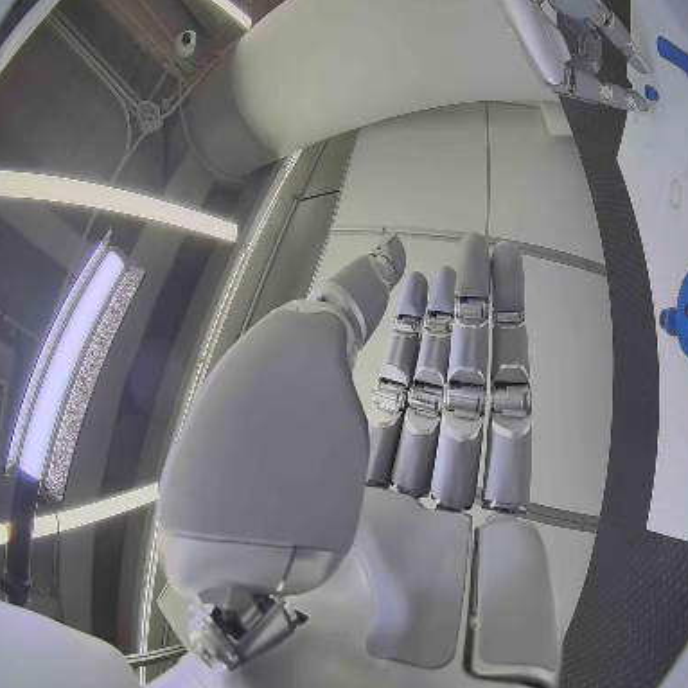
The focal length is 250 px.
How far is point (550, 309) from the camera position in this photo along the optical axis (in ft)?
2.713

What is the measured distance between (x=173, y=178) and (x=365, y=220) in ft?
4.364

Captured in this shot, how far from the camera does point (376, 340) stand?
101.3cm

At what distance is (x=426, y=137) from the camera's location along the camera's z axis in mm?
1260

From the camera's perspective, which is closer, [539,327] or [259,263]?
[539,327]

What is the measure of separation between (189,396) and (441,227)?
1.494 m

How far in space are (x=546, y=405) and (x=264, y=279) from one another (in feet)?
5.682

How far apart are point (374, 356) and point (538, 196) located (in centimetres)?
106.9

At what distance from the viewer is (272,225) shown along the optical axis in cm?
169.3

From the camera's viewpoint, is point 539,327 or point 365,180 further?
point 365,180

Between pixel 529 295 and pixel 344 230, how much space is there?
98.0 centimetres

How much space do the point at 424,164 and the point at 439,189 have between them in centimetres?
19.4

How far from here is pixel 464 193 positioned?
42.32 inches

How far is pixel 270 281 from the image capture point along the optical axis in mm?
1641

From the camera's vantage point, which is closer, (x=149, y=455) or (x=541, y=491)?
(x=541, y=491)

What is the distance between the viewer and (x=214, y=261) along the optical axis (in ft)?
4.893

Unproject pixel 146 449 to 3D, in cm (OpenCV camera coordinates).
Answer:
(-123.1, 52.9, 116.7)

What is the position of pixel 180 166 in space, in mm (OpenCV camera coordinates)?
(-1133, -992, 1294)

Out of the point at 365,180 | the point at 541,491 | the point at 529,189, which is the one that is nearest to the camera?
the point at 541,491

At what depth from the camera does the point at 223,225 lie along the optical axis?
3.959 feet

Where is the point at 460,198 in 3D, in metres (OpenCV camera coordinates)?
(0.594, -0.594, 1.074)

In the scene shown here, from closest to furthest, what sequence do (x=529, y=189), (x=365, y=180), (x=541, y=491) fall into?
(x=541, y=491)
(x=529, y=189)
(x=365, y=180)

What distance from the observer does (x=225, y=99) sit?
3.475 ft
